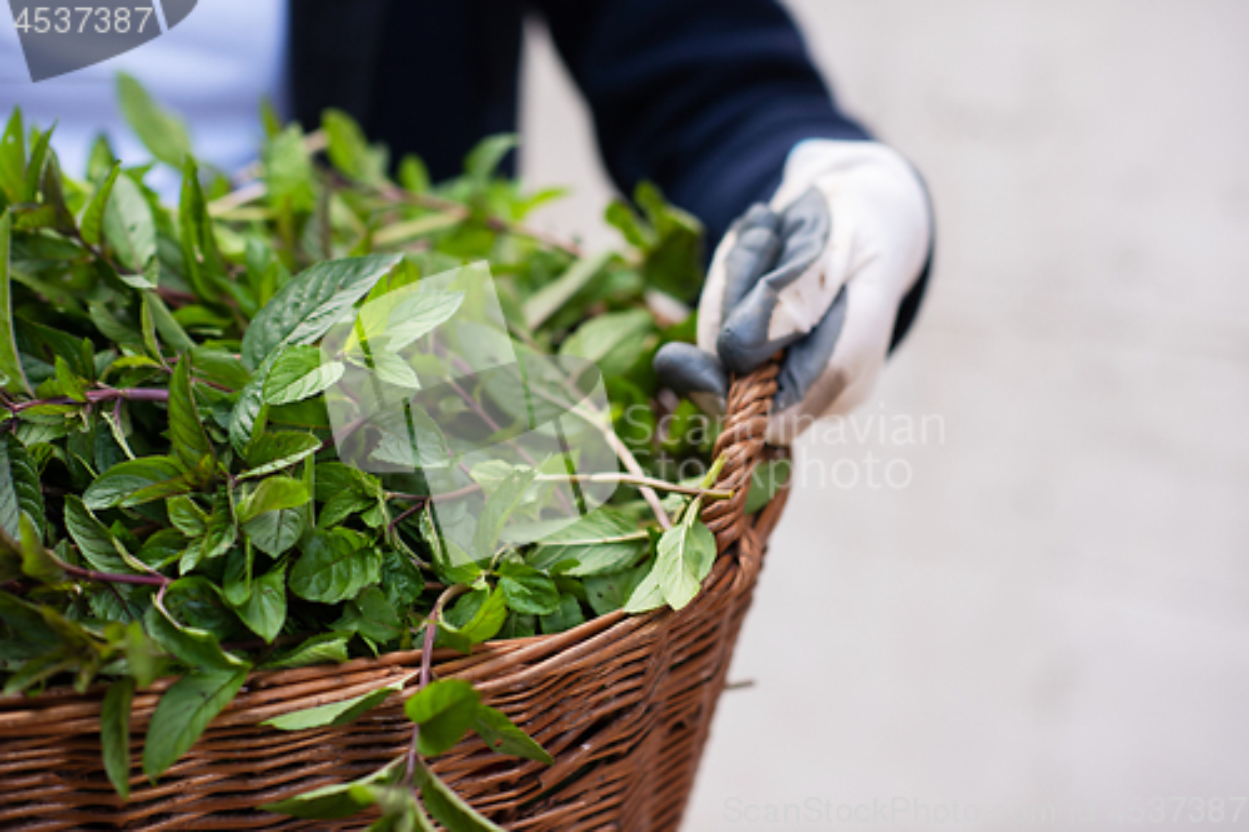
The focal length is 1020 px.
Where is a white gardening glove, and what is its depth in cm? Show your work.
Pixel: (810, 283)
Opposite edges: (713, 408), (895, 153)
Size in pixels = √((895 − 713)² + (408 − 153)²) = 313 px
True size ≈ 12.0 cm
Depth = focal length × true size / size in pixels = 1020 × 12.0 / 313 = 39.1 cm
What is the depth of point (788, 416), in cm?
37.9
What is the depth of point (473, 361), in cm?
35.1
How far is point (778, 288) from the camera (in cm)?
36.2
